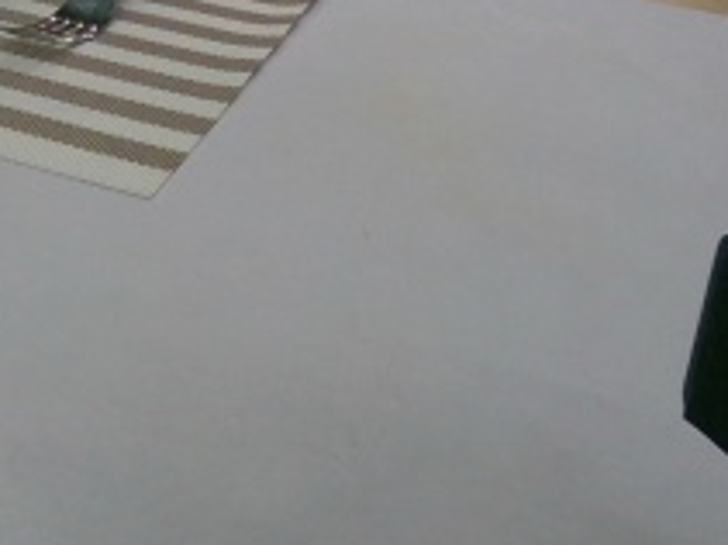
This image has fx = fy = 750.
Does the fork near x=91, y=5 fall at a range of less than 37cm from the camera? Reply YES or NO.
YES
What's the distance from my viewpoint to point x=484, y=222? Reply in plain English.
Point x=484, y=222 sits about 22.5cm away.
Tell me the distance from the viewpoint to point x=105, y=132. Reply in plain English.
That's 23.2cm.
